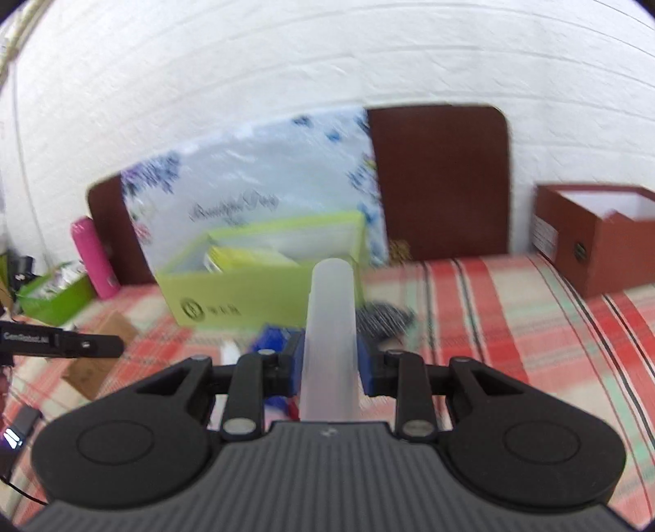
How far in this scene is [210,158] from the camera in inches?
17.82

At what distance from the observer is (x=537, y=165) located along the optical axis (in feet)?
1.276

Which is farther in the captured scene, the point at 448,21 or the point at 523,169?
the point at 523,169

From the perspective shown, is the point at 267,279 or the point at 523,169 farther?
the point at 523,169

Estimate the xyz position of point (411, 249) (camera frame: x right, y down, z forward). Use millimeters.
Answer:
(132, -24, 468)

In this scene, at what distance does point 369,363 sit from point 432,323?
0.261 m

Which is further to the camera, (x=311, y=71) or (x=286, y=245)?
(x=286, y=245)

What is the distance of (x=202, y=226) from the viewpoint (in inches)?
20.07

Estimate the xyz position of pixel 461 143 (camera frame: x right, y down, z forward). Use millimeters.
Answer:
(192, -175, 383)

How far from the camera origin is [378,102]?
15.71 inches

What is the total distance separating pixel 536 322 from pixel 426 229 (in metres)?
0.220

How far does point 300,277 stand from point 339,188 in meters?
0.176

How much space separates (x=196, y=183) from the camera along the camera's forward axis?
47.5 centimetres

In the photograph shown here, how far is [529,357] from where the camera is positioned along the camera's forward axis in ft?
0.824

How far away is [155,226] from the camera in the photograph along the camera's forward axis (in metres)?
0.525

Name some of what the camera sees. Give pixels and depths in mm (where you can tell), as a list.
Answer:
- milky white plastic tube (330,323): 139 mm
- open dark red cardboard box (602,242)

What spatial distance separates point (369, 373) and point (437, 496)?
0.058m

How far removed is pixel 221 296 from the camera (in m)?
0.366
